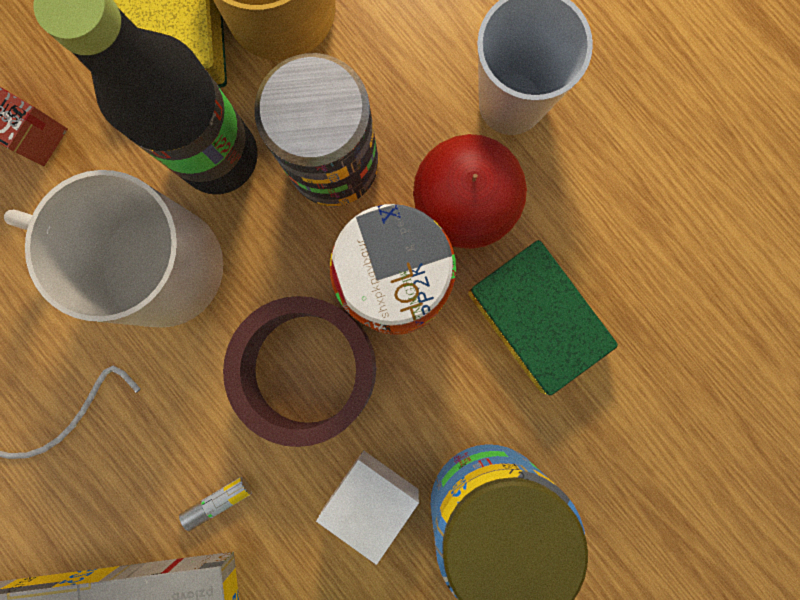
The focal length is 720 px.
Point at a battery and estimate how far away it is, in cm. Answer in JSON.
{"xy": [215, 504], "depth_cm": 50.0}
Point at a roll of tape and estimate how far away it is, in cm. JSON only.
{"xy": [247, 383], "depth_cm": 49.0}
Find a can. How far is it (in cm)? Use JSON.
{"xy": [319, 127], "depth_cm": 40.8}
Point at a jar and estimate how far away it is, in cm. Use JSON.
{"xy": [505, 529], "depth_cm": 37.9}
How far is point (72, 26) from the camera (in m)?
0.302
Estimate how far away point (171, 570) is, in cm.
48.1
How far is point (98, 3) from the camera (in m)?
0.302
